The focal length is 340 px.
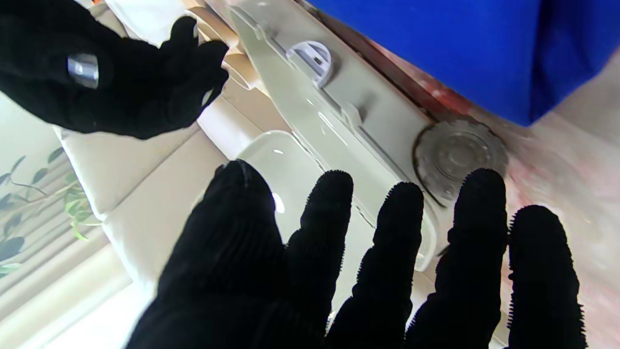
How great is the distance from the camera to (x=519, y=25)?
0.107 meters

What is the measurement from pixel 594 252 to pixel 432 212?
0.103m

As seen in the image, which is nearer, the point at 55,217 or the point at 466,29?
the point at 466,29

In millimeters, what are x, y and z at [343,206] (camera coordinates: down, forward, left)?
(12, 129, -13)

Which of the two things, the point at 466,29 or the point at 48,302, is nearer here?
the point at 466,29

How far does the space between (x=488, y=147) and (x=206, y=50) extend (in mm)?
199

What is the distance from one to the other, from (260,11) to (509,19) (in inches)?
8.43

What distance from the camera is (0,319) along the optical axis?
1.786 ft

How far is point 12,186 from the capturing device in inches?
25.16

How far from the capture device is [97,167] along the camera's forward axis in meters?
0.622

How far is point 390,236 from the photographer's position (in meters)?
0.122

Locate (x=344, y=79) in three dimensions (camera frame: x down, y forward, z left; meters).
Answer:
(-0.066, 0.233, -0.025)

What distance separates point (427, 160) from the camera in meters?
0.206

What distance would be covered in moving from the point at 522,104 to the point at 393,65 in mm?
132

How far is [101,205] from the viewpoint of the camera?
0.585 metres

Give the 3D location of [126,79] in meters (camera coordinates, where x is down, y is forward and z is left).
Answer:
(-0.061, 0.225, 0.117)

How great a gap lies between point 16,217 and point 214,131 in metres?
0.364

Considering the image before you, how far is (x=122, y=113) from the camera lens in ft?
0.725

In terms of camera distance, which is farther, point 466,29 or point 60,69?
point 60,69

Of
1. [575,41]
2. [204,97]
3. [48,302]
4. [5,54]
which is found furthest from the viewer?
[48,302]

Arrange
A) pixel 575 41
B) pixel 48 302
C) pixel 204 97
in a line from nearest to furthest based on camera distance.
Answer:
pixel 575 41
pixel 204 97
pixel 48 302

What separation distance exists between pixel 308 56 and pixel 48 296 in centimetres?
58.0

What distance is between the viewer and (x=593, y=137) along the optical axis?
0.479ft
